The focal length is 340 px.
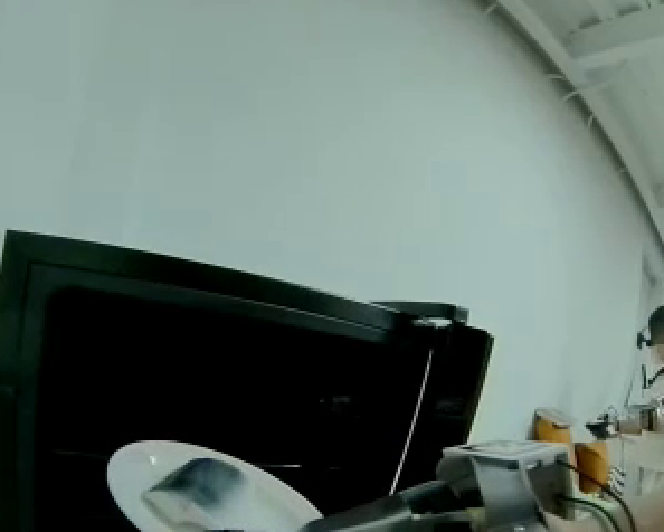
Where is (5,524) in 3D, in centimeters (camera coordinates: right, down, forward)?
(-23.4, 18.3, 12.1)

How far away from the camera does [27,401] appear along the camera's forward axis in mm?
152

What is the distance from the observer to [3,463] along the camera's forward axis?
132mm

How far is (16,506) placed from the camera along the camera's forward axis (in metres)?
0.130

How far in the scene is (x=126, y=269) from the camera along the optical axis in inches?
8.03

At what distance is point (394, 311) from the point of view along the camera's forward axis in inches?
13.03

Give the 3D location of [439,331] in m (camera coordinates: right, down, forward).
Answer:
(0.101, 0.058, 0.323)

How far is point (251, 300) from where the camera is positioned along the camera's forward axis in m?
0.253

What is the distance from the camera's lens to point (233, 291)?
246 millimetres

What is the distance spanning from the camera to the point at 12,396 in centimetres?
14.6

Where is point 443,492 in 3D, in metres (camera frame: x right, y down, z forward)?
(0.078, 0.131, 0.183)

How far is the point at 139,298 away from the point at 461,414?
11.64 inches

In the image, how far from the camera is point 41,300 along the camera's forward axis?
0.168m
